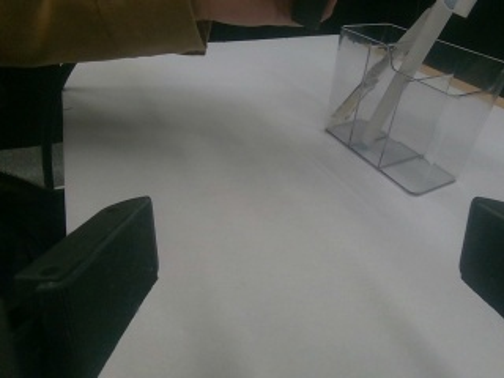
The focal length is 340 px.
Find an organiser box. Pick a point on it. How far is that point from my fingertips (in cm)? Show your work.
Where the fingertips would meet: pixel (297, 208), depth ≈ 11.2 cm
Organiser box: pixel (416, 111), depth ≈ 24.9 cm
Ahead = object depth − fingertip depth = 24.9 − 11.2 = 13.7 cm
Right of the fingertips ≈ 9.8 cm
Down from the fingertips ≈ -6.3 cm
Straight-line distance = √(ahead² + right² + down²) = √(13.7² + 9.8² + (-6.3)²) = 18.0 cm
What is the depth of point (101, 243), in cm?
6.8
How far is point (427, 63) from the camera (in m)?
0.29
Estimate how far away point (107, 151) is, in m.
0.29
